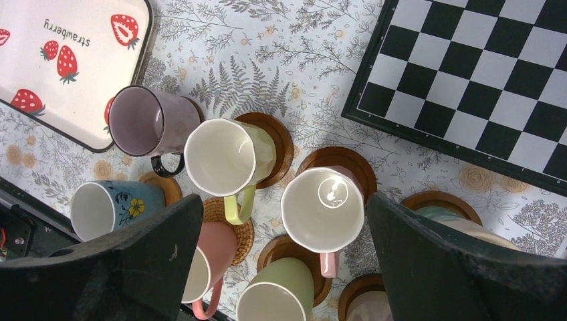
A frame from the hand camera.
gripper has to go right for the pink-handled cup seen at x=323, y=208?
Yes.
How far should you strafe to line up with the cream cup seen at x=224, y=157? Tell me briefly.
8 cm left or so.
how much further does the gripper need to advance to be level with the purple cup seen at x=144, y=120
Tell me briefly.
Roughly 24 cm.
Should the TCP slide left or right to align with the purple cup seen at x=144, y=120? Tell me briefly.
Left, no doubt.
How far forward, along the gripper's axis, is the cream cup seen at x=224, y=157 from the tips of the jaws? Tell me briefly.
Approximately 16 cm.
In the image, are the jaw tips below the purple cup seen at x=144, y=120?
Yes.
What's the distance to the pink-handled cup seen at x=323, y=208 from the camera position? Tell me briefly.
Approximately 35 cm.
